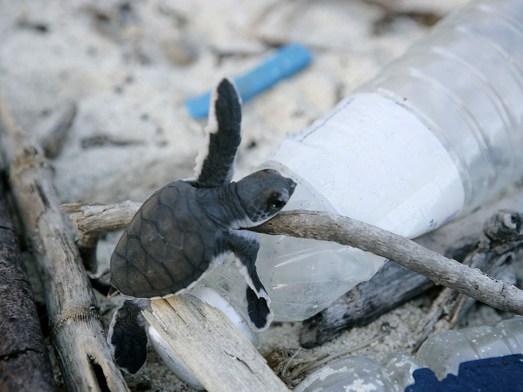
If you measured from the camera, would the white bottle label or the turtle hatchling be closer? -> It's the turtle hatchling.
Measure the turtle hatchling for me, longest side. (Unit: centimeters) -> It's about 8.7 centimeters long.
Any idea how wide the weathered stick @ (363, 304) is, in centimeters? -> That'd be about 1.3 centimeters.
Find the real distance, not the image one, between the white bottle label @ (377, 166) and the turtle hatchling @ (195, 233). (Unit: centimeters) -> Around 7.2 centimeters.
